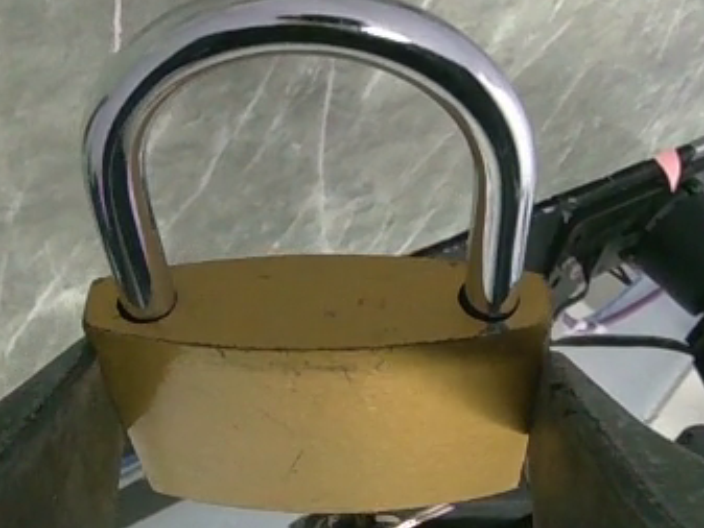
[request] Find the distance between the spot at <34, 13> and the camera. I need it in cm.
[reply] 23.0
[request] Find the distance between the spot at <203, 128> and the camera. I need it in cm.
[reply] 29.3
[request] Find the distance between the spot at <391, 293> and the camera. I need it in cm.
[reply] 12.9
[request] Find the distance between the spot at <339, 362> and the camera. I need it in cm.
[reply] 11.9
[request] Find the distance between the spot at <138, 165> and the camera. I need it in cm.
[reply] 11.1
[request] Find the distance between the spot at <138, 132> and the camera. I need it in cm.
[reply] 10.7
